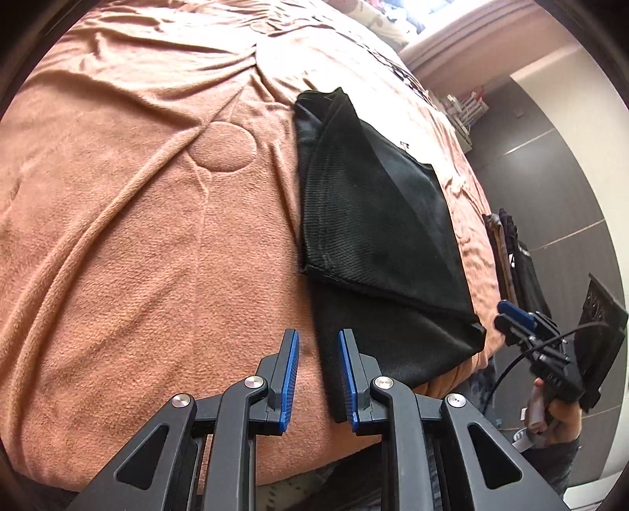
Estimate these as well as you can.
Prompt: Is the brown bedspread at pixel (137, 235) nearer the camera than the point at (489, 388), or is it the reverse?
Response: The brown bedspread at pixel (137, 235)

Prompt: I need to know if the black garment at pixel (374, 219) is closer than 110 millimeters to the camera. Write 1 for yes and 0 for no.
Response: 0

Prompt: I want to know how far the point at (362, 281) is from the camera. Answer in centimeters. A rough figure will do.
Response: 16 centimeters

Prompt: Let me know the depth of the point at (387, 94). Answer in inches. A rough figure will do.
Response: 16 inches

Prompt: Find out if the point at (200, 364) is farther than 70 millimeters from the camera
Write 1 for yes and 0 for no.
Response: 1

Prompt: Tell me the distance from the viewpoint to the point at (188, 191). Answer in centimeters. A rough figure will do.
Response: 14 centimeters

